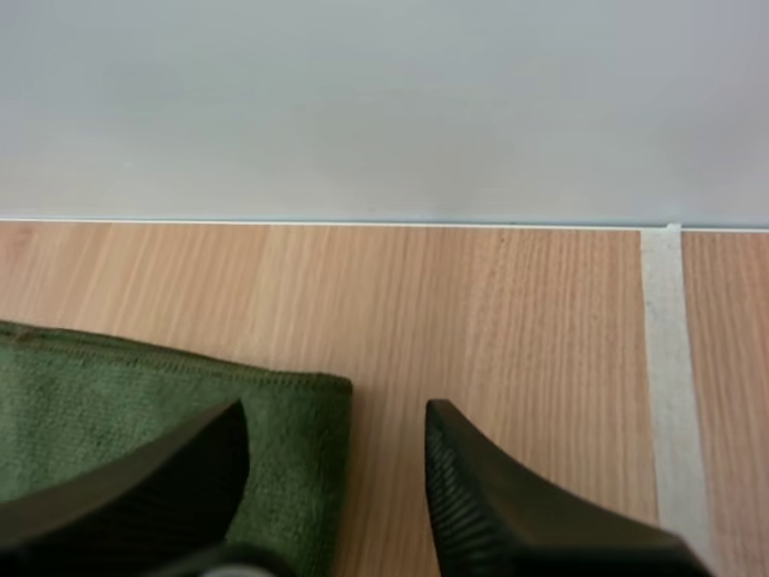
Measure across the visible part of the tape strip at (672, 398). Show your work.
Actual span ≈ 1.2 cm
Edges: (650, 401), (695, 396)
Span in pixels = √((695 − 650)² + (401 − 396)²) = 45 px
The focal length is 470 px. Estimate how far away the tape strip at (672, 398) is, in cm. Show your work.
Distance = focal length × actual span / span in pixels = 470 × 1.2 / 45 = 12.5 cm
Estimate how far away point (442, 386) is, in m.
0.146
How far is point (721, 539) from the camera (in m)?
0.116
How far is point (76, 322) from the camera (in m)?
0.190
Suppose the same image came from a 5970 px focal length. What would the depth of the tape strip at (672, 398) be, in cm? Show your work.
Distance = focal length × actual span / span in pixels = 5970 × 1.2 / 45 = 159.2 cm
